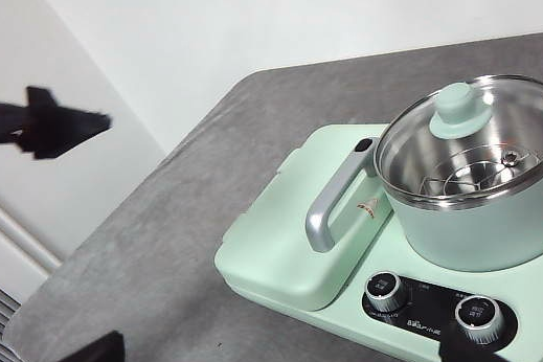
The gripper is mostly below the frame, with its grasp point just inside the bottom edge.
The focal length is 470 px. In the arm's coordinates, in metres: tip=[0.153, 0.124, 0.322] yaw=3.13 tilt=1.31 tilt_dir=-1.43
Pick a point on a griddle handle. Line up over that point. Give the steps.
Griddle handle: at (331, 207)
Going straight down, the gripper lands: below the image
Offset right in the image ~ -0.035 m
Offset up in the image ~ 0.295 m
Image right, in the arm's axes = (cos(yaw), sin(yaw)) = (cos(3.13), sin(3.13)) = (-1.000, 0.012)
Image up, in the arm's axes = (-sin(yaw), cos(yaw)) = (-0.012, -1.000)
Move = offset right * image right + offset up * image up = -0.035 * (-1.000, 0.012) + 0.295 * (-0.012, -1.000) = (0.031, -0.295) m
Target = tip + move = (0.153, 0.124) + (0.031, -0.295) = (0.184, -0.171) m
Distance to move = sqrt(0.031**2 + (-0.295)**2) = 0.297 m
Lined up before the move (within 0.02 m)? 0.297 >= 0.02, so no
